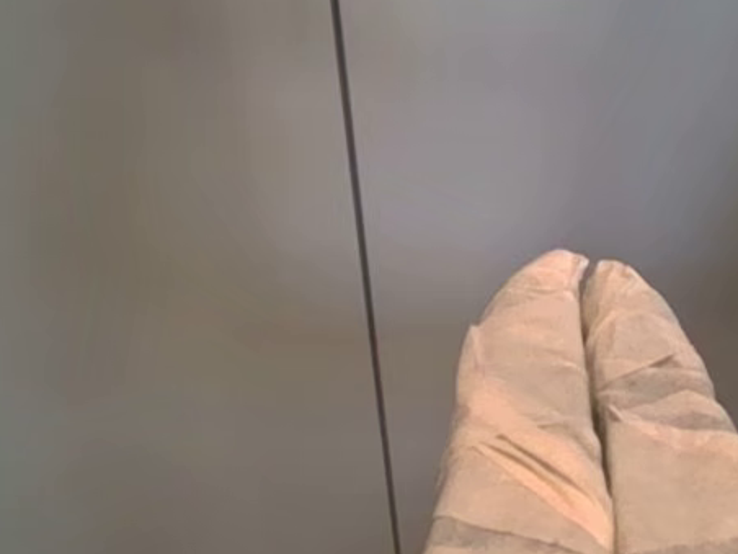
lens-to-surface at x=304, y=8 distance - 537 millimeters
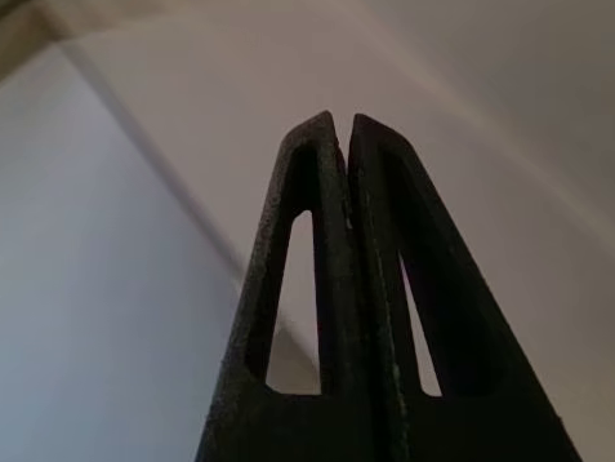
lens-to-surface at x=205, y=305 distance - 808 millimeters
